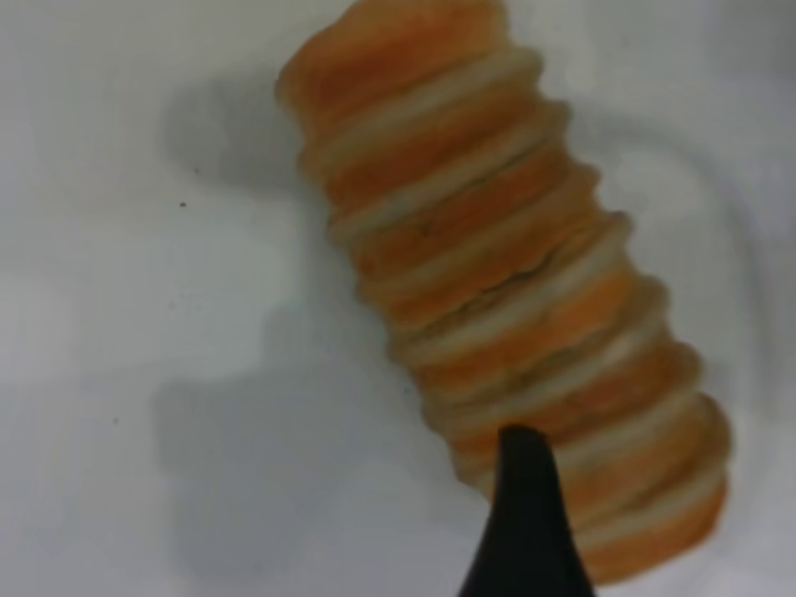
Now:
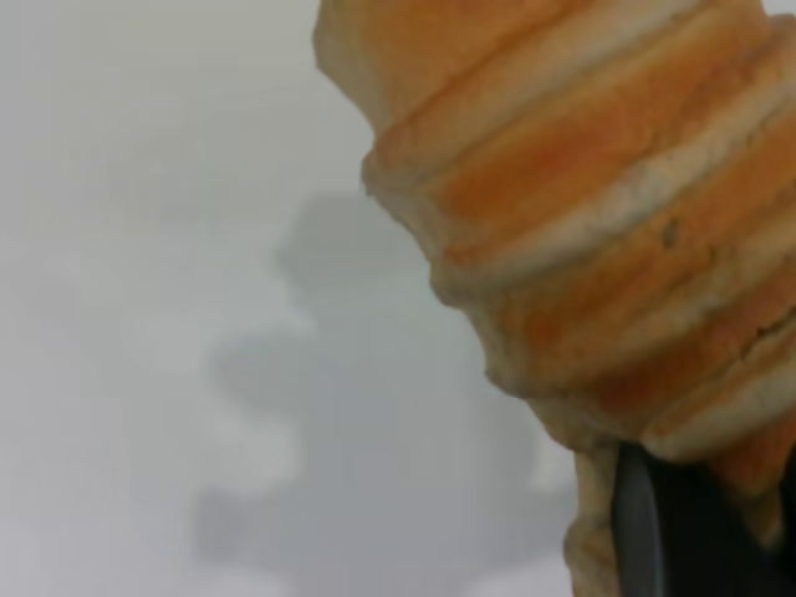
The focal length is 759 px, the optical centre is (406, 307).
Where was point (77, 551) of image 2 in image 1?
[10, 347]
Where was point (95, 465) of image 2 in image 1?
[22, 220]
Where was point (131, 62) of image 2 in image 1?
out of view
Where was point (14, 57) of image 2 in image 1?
out of view
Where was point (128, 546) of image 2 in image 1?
[87, 341]
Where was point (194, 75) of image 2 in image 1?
out of view
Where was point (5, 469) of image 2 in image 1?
out of view
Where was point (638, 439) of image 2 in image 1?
on the gripper
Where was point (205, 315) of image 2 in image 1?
out of view
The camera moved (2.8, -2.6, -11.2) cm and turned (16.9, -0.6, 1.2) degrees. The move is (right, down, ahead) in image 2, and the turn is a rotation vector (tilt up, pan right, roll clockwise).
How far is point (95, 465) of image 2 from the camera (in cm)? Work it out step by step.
In image 1: (22, 220)
Lens distortion: small
With the camera's turn undone = (22, 220) rotated by (-16.9, 0.6, -1.2) degrees = (28, 454)
Parallax in x = 28 - 95 = -67 px
Pixels from centre = 28 - 406 = -378 px
Depth = (focal length * move right - pixels from centre * move ahead) / parallax = (759 * 2.8 - (-378) * (-11.2)) / (-67) = (2125.2 - 4233.6) / (-67) = -2108.4 / (-67) = 31.5 cm
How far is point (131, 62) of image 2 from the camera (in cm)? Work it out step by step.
In image 1: out of view, so can't triangulate
Estimated depth: about 33.1 cm
